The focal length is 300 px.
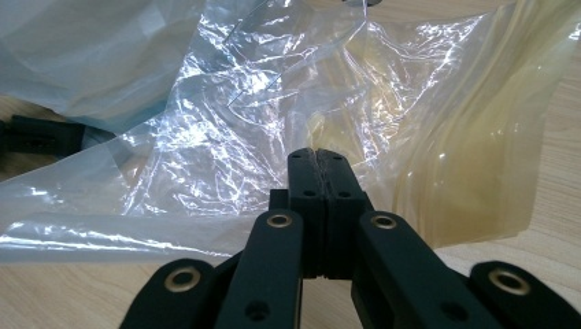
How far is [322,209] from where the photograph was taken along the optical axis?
8.0 centimetres

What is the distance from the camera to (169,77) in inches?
6.52

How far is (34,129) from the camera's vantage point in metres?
0.193

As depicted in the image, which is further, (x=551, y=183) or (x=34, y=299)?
(x=551, y=183)

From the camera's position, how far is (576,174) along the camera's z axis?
194mm

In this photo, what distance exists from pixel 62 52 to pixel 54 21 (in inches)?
0.63

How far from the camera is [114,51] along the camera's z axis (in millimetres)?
140

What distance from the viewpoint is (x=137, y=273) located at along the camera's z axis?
0.174 m

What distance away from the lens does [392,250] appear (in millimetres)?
62

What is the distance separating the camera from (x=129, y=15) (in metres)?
0.133

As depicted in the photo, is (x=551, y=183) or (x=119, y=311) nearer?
(x=119, y=311)

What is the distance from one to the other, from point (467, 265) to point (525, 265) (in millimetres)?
30

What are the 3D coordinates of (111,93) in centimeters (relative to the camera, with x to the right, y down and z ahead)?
(-9.4, -3.7, 15.7)

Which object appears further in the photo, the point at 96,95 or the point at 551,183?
the point at 551,183

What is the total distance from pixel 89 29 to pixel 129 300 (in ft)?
0.460

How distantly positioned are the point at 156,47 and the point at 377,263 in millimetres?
144

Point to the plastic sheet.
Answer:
[226,137]

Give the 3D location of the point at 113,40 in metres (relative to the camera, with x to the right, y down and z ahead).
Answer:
(-0.082, -0.058, 0.137)
